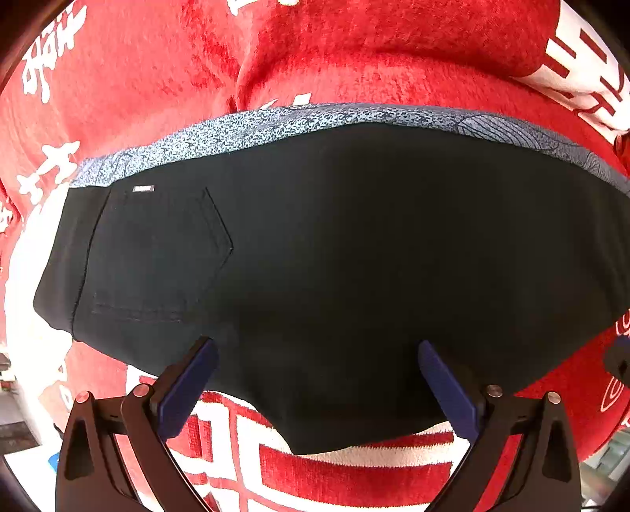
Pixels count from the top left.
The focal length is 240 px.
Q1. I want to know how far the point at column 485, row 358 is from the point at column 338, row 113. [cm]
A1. ~17.6 cm

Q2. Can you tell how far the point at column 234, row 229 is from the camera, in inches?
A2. The depth is 5.7 in.

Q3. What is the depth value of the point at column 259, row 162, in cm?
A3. Close to 15.2 cm.

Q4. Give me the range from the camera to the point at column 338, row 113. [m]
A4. About 0.139 m.

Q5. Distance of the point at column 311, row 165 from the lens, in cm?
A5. 14.0 cm or so.

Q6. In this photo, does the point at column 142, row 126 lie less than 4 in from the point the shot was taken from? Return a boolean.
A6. false

